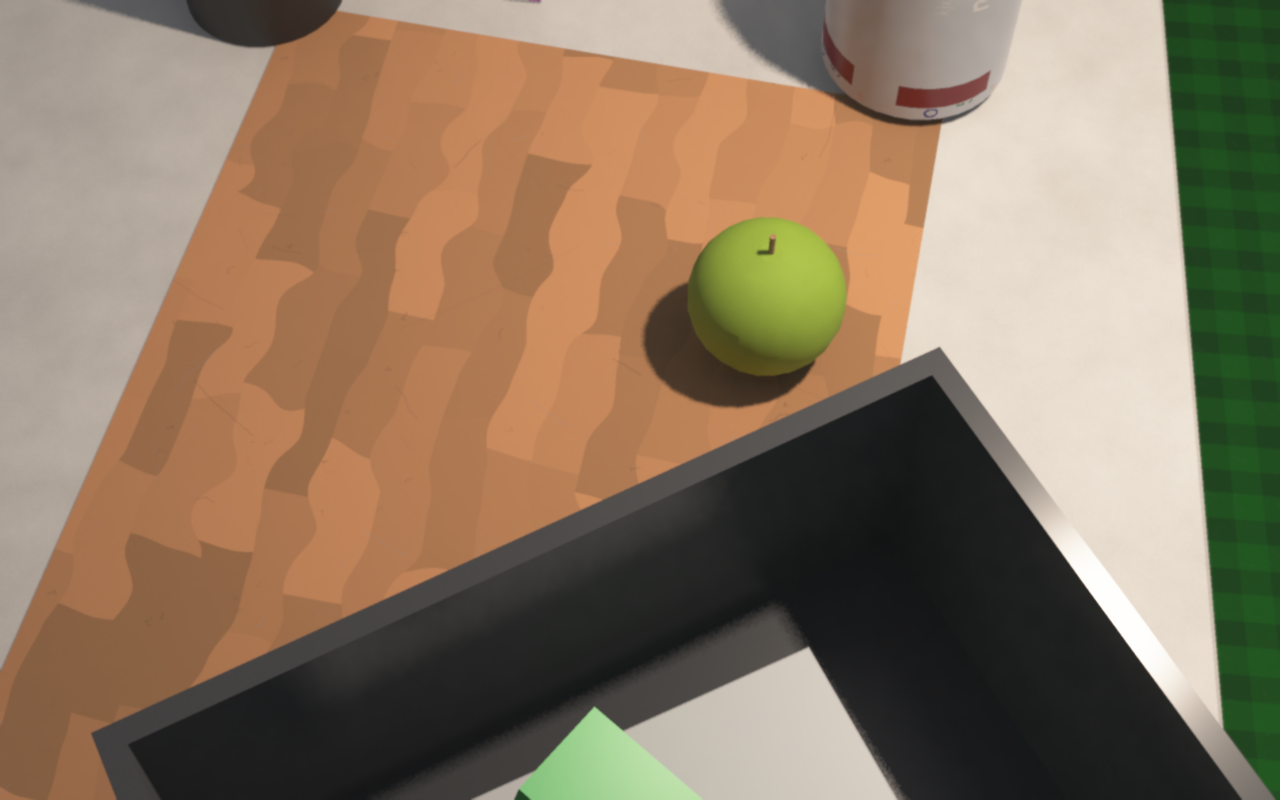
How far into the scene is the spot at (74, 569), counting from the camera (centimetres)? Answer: Approximately 70.9 centimetres
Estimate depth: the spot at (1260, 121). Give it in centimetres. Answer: Approximately 182.0 centimetres
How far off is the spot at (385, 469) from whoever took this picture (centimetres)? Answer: Approximately 73.4 centimetres
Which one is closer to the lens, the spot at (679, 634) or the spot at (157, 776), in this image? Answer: The spot at (157, 776)
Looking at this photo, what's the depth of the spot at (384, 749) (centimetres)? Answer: Approximately 63.7 centimetres
